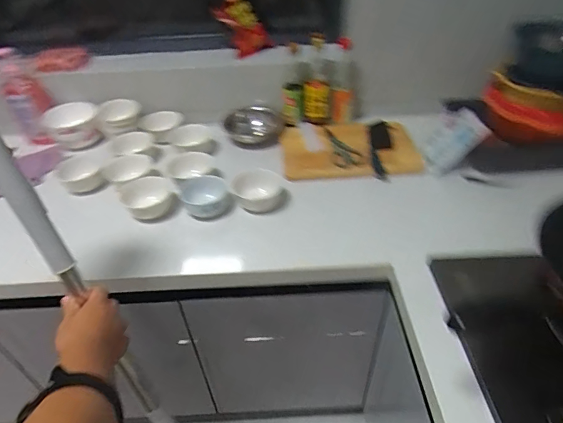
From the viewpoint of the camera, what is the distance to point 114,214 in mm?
891

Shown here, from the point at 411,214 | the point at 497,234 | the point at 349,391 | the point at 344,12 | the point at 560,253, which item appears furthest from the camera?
the point at 344,12

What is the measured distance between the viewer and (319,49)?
3.443ft

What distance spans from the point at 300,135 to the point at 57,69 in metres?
0.685

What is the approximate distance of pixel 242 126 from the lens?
1.110 metres

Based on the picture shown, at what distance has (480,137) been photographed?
0.866 meters

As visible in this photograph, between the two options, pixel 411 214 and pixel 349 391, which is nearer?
pixel 411 214

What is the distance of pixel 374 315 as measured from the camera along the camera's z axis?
105.2 cm

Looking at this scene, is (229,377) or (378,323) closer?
(378,323)

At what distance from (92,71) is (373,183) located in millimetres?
885

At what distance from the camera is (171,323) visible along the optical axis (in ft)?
3.494

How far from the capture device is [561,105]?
0.804 m

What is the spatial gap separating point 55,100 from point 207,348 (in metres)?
0.830

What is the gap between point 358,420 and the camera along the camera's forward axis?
47.60 inches

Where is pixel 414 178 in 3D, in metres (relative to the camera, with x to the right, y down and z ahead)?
(0.320, -0.081, 0.935)

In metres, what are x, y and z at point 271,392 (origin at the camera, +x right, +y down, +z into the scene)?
(-0.031, 0.547, 1.177)

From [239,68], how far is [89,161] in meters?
0.477

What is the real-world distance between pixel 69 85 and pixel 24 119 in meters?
0.151

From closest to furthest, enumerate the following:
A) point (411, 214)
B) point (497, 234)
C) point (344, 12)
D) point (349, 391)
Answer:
1. point (497, 234)
2. point (411, 214)
3. point (349, 391)
4. point (344, 12)

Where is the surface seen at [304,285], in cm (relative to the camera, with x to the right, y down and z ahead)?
(4.7, 14.7, 77.9)

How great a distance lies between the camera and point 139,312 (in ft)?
3.489

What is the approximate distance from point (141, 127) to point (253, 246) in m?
0.491

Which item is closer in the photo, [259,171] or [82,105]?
[259,171]
